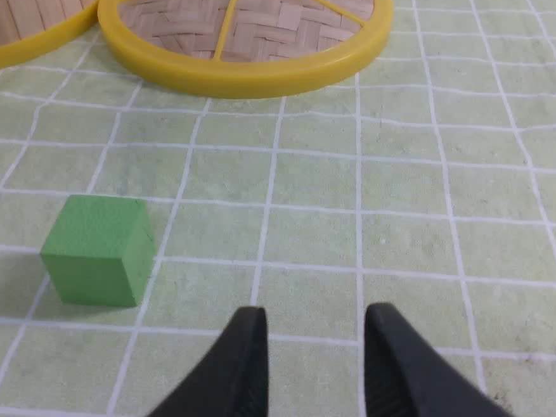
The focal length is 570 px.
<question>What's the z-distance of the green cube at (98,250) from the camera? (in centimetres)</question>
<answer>Somewhere near 23 centimetres.</answer>
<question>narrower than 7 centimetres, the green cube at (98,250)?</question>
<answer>Yes.</answer>
